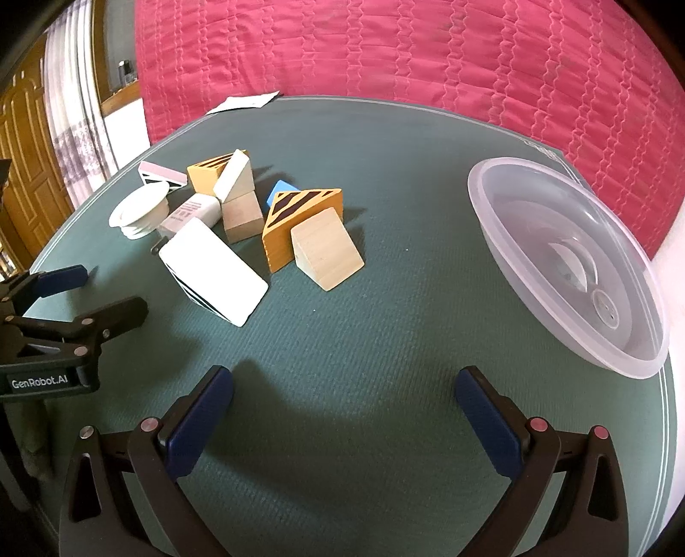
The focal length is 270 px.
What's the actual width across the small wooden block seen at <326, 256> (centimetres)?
approx. 3.3 centimetres
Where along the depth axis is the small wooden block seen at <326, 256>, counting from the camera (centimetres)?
approx. 14.1 centimetres
